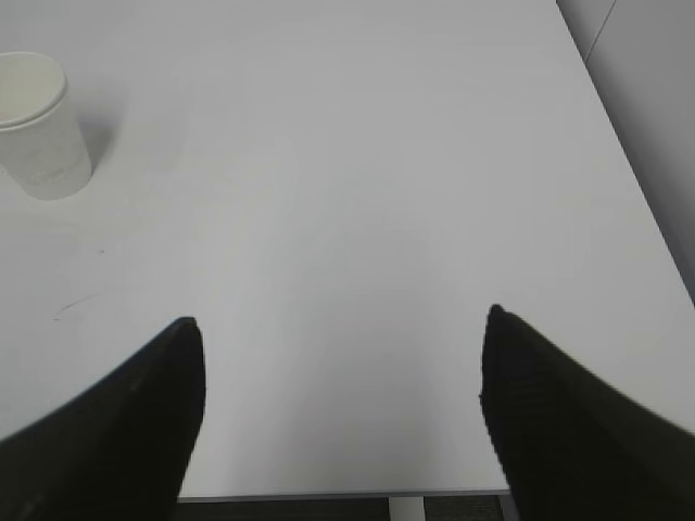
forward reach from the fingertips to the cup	26 centimetres
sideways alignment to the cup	Left: 20 centimetres
